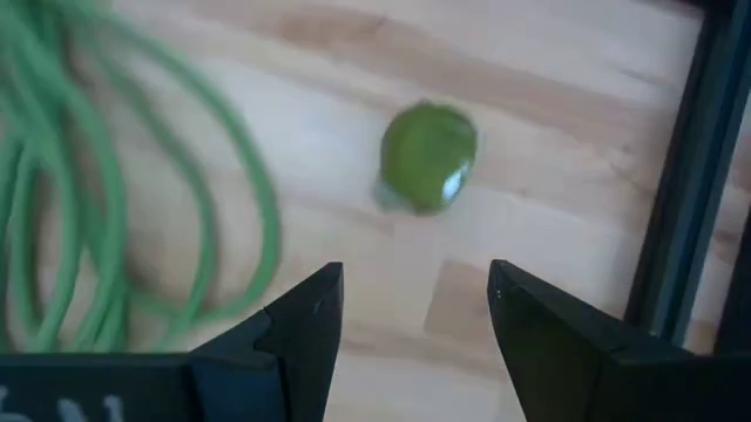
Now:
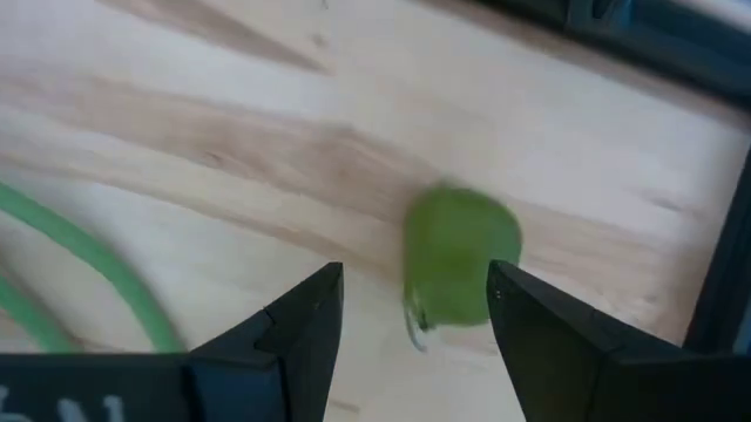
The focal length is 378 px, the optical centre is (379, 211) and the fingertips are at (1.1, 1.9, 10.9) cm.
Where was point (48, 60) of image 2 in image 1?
out of view
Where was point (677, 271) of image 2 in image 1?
[647, 128]
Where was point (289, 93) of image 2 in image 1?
out of view
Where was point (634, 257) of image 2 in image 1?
[610, 115]
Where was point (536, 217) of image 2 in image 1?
[529, 83]
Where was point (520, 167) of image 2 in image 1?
[515, 46]
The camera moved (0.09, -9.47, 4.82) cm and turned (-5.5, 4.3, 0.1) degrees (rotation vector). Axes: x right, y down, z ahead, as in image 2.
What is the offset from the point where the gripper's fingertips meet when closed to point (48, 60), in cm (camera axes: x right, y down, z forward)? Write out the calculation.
In image 1: out of view, so can't triangulate
Estimated depth ≈ 13.9 cm
Right of the camera ≈ -12.4 cm
Down from the camera ≈ -5.7 cm
Offset = (right, down, depth) - fingertips = (-12.4, -5.7, 13.9) - (1.1, 1.9, 10.9) = (-13.5, -7.6, 3.0) cm
If I closed now, would that point be between the fingertips? no
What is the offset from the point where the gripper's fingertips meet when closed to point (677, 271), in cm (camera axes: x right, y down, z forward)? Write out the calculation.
In image 1: (647, 128)
Lens distortion: small
With the camera's turn undone = (647, 128) rotated by (5.5, -4.3, -0.1) degrees = (612, 94)
Disparity in y = 94 - 271 = -177 px
Pixels from centre = 94 - 211 = -117 px
Depth = (focal length × move down - pixels from centre × move ahead) / disparity = (378 × (-9.47) - (-117) × 4.82) / (-177) = (-3579.66 - (-563.94)) / (-177) = -3015.72 / (-177) = 17.0 cm
Right of the camera ≈ 13.6 cm
Down from the camera ≈ 2.8 cm
Offset = (right, down, depth) - fingertips = (13.6, 2.8, 17.0) - (1.1, 1.9, 10.9) = (12.5, 0.9, 6.1) cm
If I closed now, would that point be between the fingertips? no
